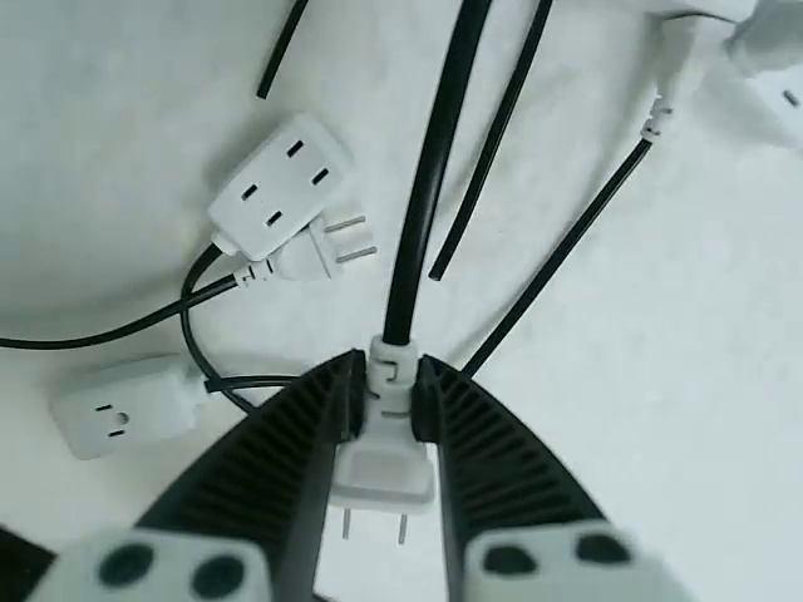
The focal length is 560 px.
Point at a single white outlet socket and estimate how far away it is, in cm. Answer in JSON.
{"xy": [114, 420], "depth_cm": 21.5}
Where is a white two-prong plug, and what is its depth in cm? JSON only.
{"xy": [377, 470], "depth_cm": 12.9}
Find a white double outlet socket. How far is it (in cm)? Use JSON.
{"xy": [277, 188], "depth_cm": 18.7}
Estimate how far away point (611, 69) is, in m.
0.199
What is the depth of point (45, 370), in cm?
22.7
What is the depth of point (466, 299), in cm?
22.5
